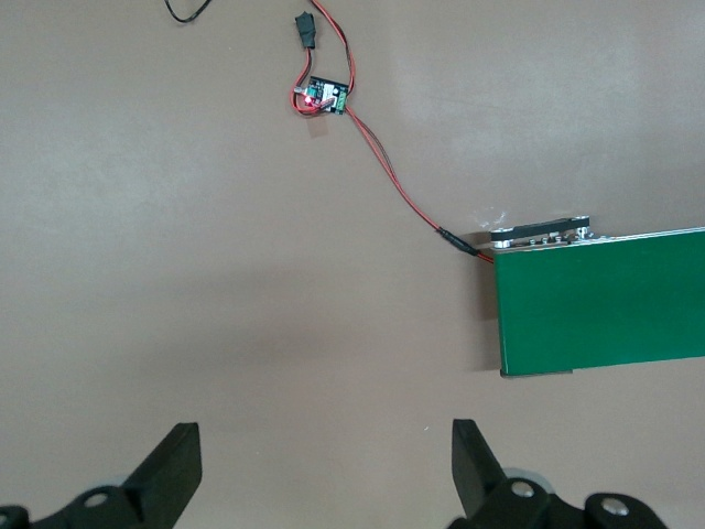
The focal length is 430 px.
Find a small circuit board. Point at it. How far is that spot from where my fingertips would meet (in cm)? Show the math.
Where the fingertips would meet: pixel (329, 430), depth ≈ 16.4 cm
Small circuit board: pixel (324, 93), depth ≈ 51.7 cm
Ahead = object depth - fingertip depth = 51.7 - 16.4 = 35.3 cm
Right of the fingertips ≈ -2.8 cm
Down from the fingertips ≈ -27.6 cm
Total distance = sqrt(ahead^2 + right^2 + down^2) = sqrt(35.3^2 + (-2.8)^2 + (-27.6)^2) = 44.9 cm
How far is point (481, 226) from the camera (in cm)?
54.6
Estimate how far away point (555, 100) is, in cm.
51.3
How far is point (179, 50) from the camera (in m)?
0.529
